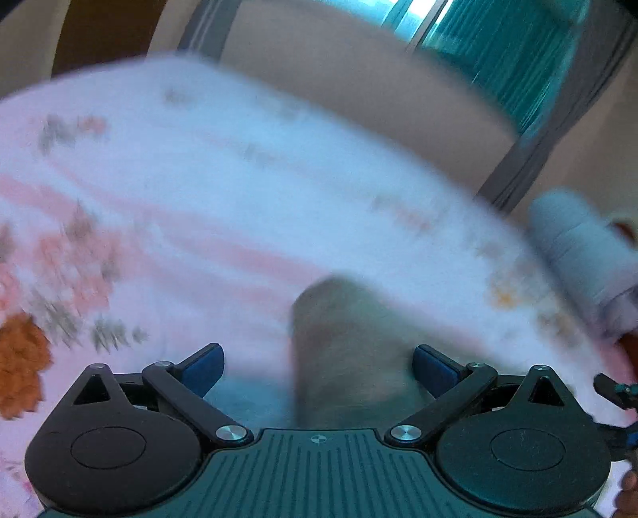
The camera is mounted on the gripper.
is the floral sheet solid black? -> no, it's pale with flowers
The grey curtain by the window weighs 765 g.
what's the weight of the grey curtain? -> The grey curtain weighs 765 g.
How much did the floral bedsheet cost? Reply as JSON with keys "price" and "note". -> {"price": null, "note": "can't tell the price from the photo"}
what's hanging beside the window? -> a grey curtain
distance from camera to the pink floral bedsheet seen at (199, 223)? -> Roughly 20.9 cm
